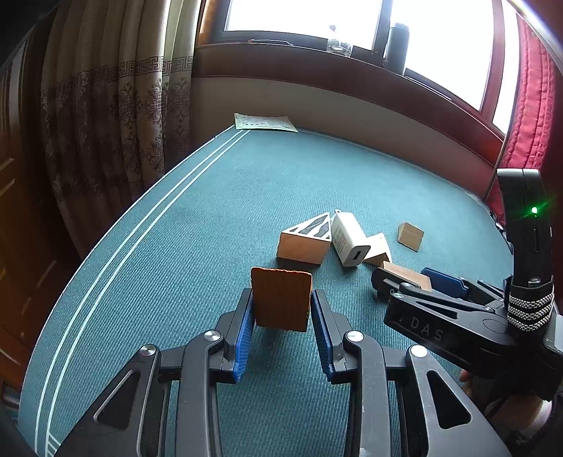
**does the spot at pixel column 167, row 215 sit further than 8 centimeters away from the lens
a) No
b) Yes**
b) Yes

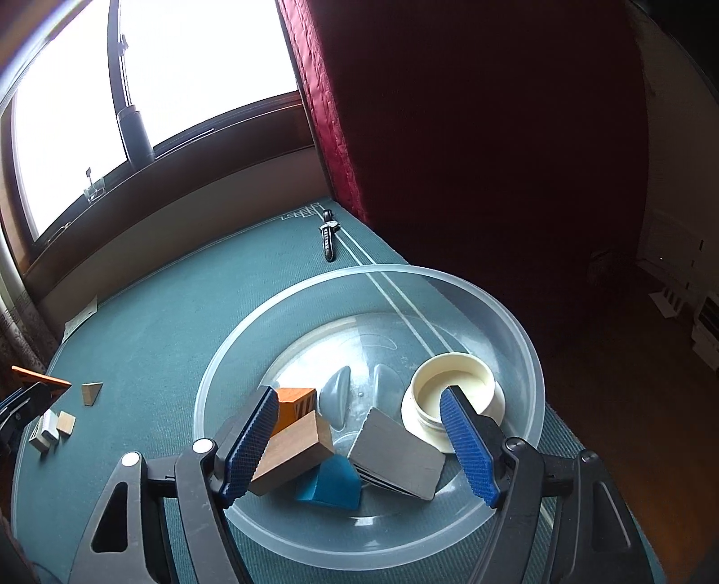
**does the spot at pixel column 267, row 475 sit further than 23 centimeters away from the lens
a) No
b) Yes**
a) No

